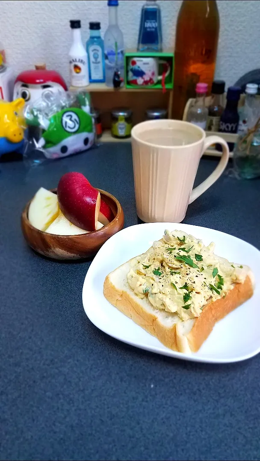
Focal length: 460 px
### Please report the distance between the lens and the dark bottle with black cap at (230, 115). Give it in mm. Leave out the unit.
769

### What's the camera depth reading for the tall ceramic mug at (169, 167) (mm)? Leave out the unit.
546

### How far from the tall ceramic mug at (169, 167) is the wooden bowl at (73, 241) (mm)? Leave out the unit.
144

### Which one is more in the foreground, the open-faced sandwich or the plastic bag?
open-faced sandwich

